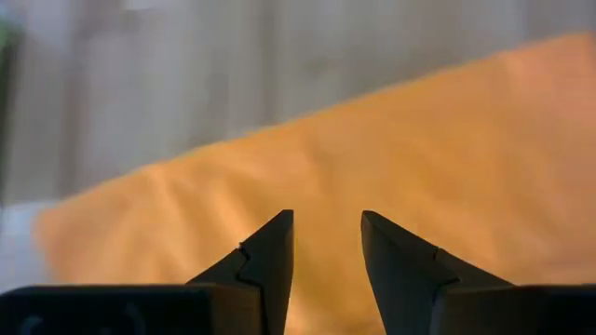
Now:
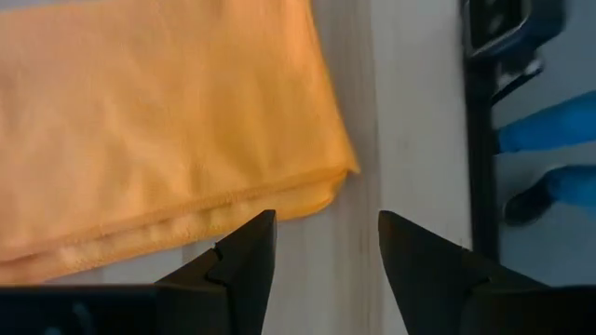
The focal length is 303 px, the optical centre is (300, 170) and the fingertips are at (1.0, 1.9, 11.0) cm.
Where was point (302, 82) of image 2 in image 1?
out of view
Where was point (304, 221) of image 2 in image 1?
out of view
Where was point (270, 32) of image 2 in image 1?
[555, 92]
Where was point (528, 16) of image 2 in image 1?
out of view
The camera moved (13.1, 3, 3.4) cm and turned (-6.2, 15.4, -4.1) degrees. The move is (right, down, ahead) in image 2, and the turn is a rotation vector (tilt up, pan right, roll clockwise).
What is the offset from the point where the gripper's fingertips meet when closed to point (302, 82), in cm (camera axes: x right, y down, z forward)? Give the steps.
In image 1: out of view, so can't triangulate
Depth by eye: about 19.4 cm
Right of the camera = (x - centre x) * depth / focal length = (302 - 300) * 19.4 / 303 = 0.1 cm
Down from the camera = (y - centre y) * depth / focal length = (82 - 170) * 19.4 / 303 = -5.6 cm
From the fingertips = (right, down, depth) - fingertips = (0.1, -5.6, 19.4) - (1.0, 1.9, 11.0) = (-0.9, -7.5, 8.4) cm
Between the fingers? no
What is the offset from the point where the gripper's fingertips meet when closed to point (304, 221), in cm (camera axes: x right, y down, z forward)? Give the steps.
In image 1: out of view, so can't triangulate
Depth by eye: about 18.8 cm
Right of the camera = (x - centre x) * depth / focal length = (304 - 300) * 18.8 / 303 = 0.2 cm
Down from the camera = (y - centre y) * depth / focal length = (221 - 170) * 18.8 / 303 = 3.2 cm
From the fingertips = (right, down, depth) - fingertips = (0.2, 3.2, 18.8) - (1.0, 1.9, 11.0) = (-0.8, 1.3, 7.8) cm
Between the fingers? no
